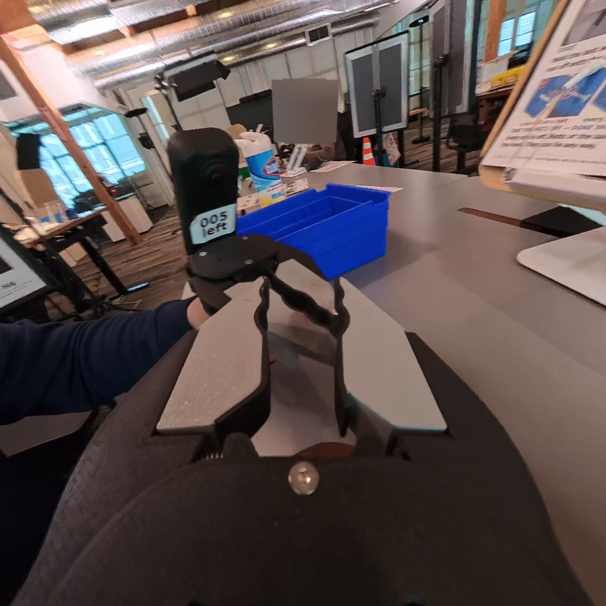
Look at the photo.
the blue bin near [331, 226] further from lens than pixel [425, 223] No
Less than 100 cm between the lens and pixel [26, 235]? No
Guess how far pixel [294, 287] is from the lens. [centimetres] 18.0 cm
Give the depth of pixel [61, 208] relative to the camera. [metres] 1.950 m
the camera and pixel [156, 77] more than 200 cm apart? No
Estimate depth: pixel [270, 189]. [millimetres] 742 mm
